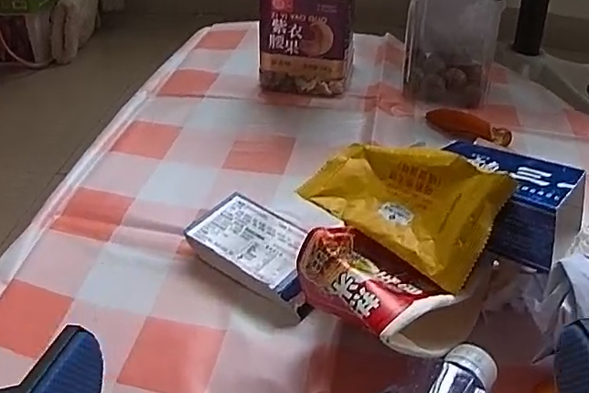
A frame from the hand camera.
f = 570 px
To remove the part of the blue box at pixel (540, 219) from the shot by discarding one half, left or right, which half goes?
Right
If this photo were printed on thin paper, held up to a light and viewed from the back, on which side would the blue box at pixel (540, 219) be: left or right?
Left
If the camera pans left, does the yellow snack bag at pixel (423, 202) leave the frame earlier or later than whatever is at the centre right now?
Earlier
